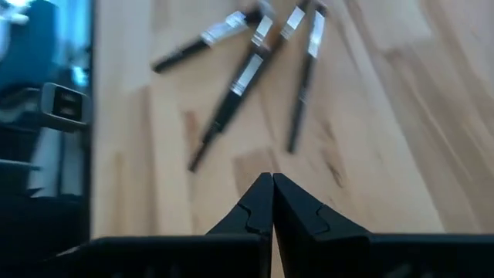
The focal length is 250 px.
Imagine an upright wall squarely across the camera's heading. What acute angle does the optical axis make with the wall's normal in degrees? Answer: 61 degrees
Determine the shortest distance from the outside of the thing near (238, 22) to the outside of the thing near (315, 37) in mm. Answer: 50 mm
